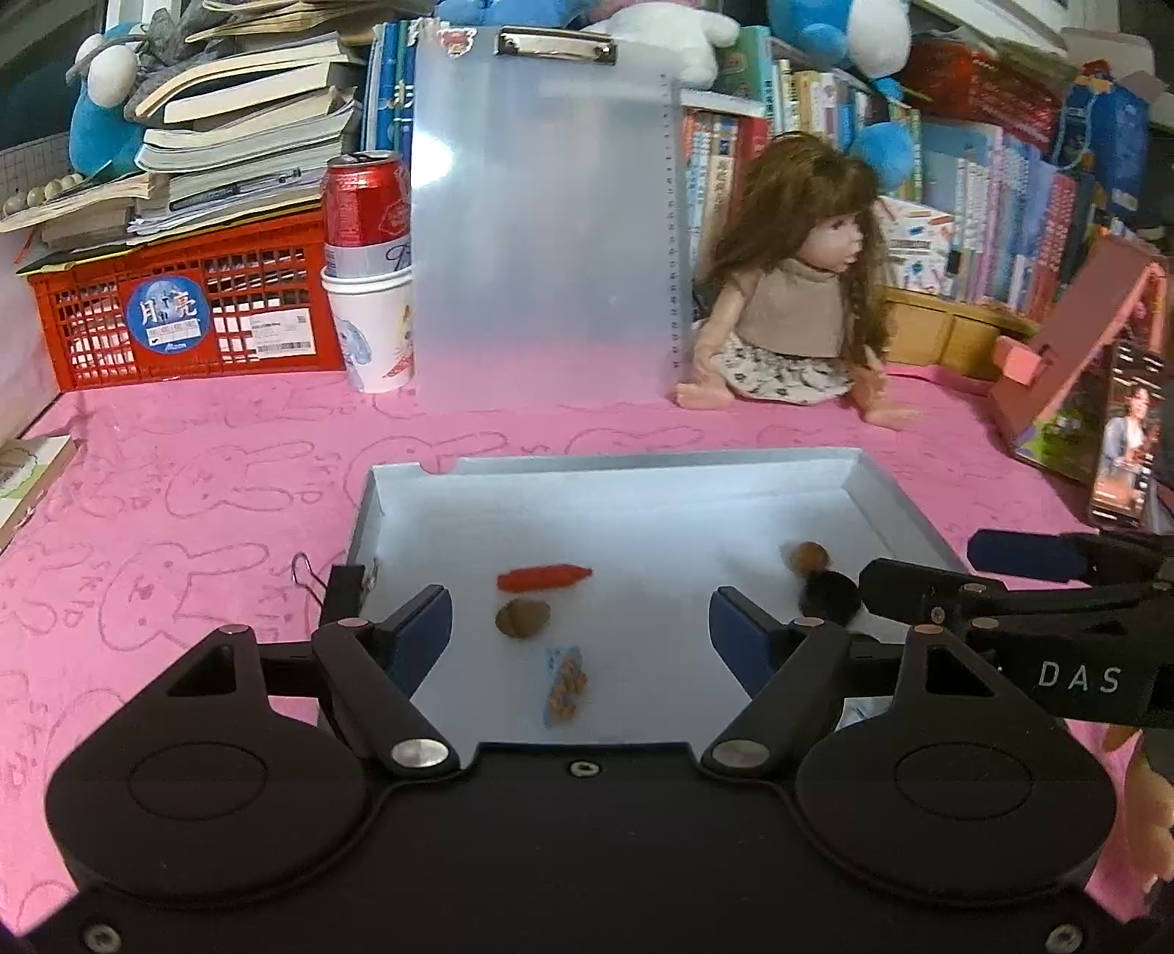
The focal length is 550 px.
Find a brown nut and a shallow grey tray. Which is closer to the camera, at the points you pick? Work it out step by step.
Brown nut: at (523, 618), depth ≈ 23.1 cm
Shallow grey tray: at (624, 470), depth ≈ 30.6 cm
Depths: 23.1 < 30.6
Closer: brown nut
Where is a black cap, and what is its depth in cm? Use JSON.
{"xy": [829, 596], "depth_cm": 25.4}
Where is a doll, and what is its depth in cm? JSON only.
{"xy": [793, 315], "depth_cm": 43.1}
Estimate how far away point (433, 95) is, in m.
0.34
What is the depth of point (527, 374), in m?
0.41
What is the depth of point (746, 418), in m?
0.42
